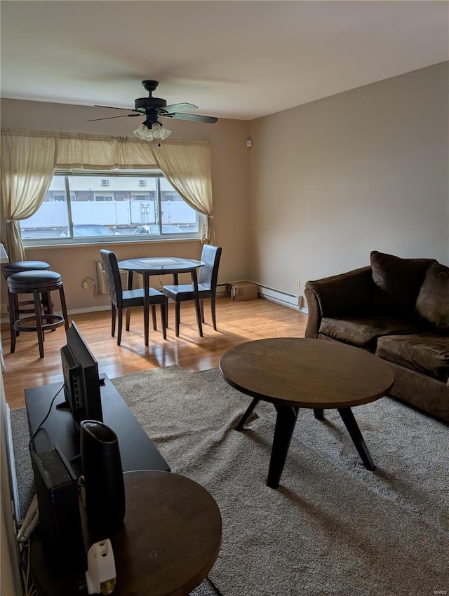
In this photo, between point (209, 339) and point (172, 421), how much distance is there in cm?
167

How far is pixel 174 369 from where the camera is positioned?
11.6ft

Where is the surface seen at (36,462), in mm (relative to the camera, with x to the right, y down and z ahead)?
(-479, 419, 1087)

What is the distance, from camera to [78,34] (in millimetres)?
2721

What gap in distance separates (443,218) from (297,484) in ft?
8.61

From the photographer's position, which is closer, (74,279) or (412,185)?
(412,185)

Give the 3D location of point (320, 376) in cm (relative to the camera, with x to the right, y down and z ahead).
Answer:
(48, 39, 212)

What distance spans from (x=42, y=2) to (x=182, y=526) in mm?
2582

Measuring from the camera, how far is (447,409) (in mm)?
2545

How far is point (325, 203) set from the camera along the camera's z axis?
4816 mm

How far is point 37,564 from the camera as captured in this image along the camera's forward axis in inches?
40.7

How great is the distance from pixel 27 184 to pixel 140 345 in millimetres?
2272

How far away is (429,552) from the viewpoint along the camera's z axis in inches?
66.4

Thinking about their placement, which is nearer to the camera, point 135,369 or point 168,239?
point 135,369

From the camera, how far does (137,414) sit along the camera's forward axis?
2789mm

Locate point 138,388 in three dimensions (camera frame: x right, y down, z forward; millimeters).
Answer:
(-638, 675, 3172)

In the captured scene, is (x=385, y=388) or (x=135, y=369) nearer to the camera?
(x=385, y=388)

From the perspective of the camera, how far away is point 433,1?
2328 millimetres

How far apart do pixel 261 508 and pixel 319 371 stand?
2.30 ft

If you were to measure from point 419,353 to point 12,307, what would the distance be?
137 inches

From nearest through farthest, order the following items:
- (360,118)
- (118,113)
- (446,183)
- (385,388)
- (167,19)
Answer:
1. (385,388)
2. (167,19)
3. (446,183)
4. (360,118)
5. (118,113)

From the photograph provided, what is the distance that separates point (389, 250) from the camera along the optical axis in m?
4.11

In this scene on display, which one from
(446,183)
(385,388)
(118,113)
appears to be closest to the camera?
(385,388)
